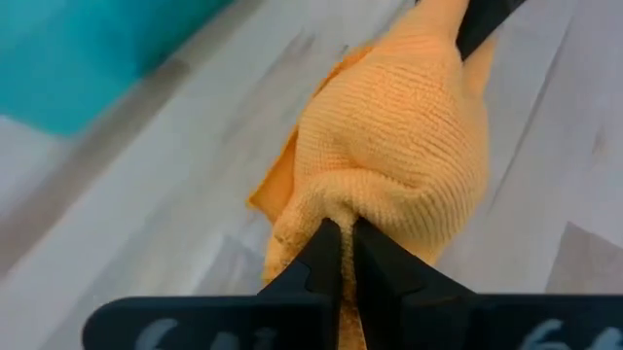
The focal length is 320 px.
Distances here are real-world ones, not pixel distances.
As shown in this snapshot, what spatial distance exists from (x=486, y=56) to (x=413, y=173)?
0.07 meters

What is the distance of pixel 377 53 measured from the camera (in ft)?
0.38

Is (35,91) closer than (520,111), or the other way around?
(35,91)

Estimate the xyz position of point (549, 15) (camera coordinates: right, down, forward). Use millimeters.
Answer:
(190, -132, 251)

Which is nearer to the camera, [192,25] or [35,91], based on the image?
[35,91]

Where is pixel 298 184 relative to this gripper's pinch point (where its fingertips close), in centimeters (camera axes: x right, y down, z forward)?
(-1.6, -1.7, 1.4)

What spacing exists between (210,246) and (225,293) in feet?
0.09

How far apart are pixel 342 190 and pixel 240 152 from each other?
11.8 cm

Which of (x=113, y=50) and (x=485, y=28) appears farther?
(x=113, y=50)

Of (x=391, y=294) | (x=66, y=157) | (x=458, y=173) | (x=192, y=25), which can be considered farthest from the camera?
(x=192, y=25)

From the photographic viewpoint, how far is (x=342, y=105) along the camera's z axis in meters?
0.11

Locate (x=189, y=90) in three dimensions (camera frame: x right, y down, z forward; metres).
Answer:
(-0.088, -0.062, 0.221)

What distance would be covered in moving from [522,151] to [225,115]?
0.654 ft

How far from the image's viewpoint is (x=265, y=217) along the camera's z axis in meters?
0.19

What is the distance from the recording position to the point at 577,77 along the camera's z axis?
0.750ft

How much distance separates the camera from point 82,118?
207 mm

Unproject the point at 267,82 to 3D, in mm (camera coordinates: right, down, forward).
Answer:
(-34, -69, 224)

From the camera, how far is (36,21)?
0.16 metres

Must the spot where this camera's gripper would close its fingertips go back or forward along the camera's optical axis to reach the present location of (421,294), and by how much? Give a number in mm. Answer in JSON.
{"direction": "back", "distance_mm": 52}

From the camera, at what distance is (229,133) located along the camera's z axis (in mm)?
209

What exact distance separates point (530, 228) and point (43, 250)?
287 mm

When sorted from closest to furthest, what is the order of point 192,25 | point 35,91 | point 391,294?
point 391,294
point 35,91
point 192,25

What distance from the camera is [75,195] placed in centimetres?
19.3

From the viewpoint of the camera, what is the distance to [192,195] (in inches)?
7.61

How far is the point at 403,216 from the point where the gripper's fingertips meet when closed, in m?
0.02

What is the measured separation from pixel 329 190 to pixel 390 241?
0.03 meters

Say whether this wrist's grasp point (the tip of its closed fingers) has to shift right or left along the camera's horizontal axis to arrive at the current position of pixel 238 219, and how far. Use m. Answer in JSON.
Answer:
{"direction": "left", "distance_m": 0.056}
